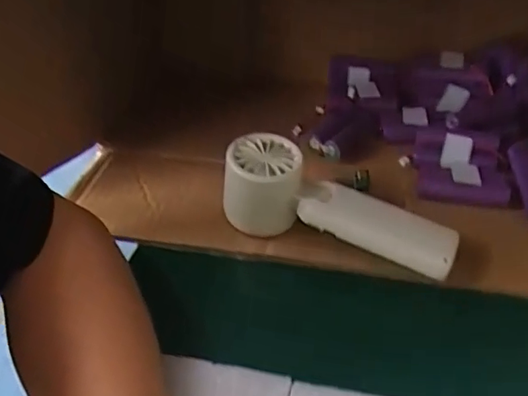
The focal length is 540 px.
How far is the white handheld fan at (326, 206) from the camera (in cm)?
37.3
